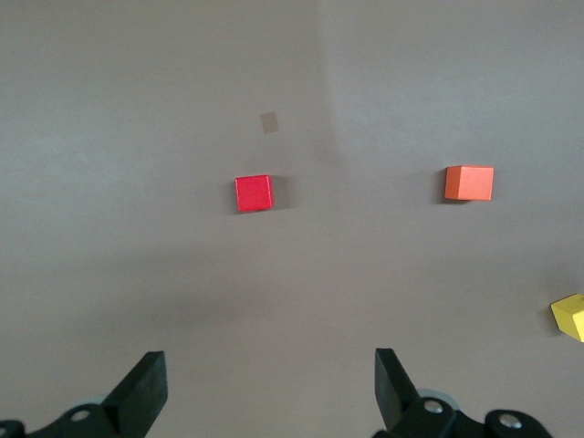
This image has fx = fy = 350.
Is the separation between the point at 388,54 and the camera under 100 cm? yes
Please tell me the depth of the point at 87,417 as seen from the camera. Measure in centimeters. Depth: 10.2 cm.
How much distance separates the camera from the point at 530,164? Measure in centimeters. 54.9 cm, roughly.
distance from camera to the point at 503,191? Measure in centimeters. 55.3 cm from the camera.
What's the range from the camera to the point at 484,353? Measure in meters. It's 0.586 m away.
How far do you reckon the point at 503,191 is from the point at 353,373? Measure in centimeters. Somewhere around 38.2 cm.
